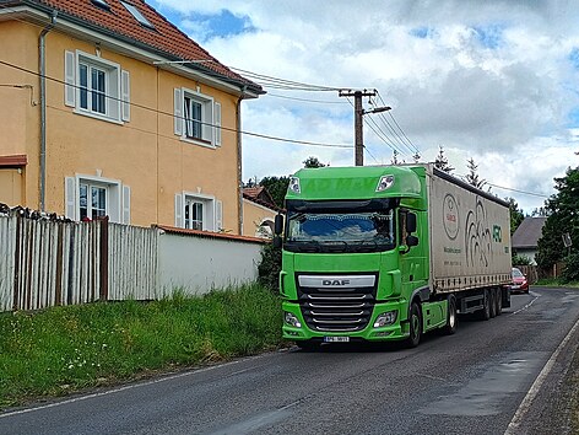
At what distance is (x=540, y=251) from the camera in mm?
75592

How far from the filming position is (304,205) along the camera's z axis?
58.2ft

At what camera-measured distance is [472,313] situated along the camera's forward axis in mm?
26880

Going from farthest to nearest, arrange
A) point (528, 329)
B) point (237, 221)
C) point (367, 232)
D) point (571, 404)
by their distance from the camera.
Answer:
point (237, 221), point (528, 329), point (367, 232), point (571, 404)

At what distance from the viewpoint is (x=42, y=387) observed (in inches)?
513

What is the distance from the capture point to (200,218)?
27.1 metres

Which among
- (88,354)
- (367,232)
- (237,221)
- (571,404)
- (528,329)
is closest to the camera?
(571,404)

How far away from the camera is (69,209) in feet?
68.6

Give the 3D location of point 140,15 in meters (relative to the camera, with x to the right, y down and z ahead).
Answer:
(-4.28, -5.79, 26.56)

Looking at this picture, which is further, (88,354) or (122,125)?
(122,125)

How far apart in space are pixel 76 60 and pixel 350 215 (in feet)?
26.1

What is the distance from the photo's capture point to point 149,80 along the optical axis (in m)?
24.2

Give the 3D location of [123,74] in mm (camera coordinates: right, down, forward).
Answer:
(-4135, -3556, 23044)

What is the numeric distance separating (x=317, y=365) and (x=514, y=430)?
21.3 feet

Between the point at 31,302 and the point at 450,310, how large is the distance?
989cm

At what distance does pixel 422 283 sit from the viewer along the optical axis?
18.8 m

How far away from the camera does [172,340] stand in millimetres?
16915

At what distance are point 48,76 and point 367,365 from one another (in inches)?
397

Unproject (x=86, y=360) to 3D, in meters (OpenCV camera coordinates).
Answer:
(-3.16, 2.23, 14.45)

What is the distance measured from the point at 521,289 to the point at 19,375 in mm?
38777

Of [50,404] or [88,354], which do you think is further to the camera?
[88,354]

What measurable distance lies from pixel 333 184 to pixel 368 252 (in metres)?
1.54

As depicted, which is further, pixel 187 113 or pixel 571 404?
pixel 187 113
